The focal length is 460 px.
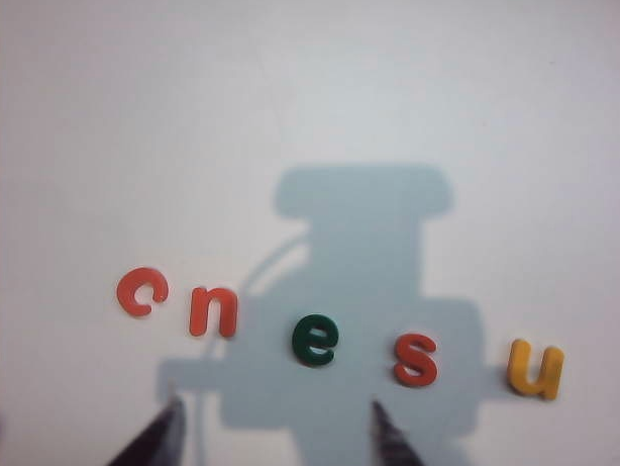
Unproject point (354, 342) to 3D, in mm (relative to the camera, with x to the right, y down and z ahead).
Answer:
(22, 53, 224)

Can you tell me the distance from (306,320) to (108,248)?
109 mm

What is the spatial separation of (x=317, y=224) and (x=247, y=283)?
1.80 inches

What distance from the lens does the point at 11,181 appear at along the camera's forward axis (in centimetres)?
24.8

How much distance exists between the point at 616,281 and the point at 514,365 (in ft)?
0.21

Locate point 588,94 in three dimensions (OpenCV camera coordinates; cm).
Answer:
(13.7, -6.8, 22.5)

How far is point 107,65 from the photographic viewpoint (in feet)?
0.82

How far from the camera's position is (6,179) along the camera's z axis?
0.816 ft

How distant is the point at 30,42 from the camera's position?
0.837 feet

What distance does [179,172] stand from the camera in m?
0.24

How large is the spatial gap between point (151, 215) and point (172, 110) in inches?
2.22

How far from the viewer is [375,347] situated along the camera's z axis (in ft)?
0.73

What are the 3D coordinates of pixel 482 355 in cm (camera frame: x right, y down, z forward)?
(8.2, 5.8, 21.8)

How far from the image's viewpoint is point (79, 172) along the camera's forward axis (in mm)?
245

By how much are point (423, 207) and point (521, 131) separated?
61 mm

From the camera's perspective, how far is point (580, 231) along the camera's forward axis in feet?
0.72

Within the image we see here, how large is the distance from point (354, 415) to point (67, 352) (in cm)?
14.8

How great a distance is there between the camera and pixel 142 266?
0.778 ft

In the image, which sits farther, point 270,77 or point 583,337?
point 270,77
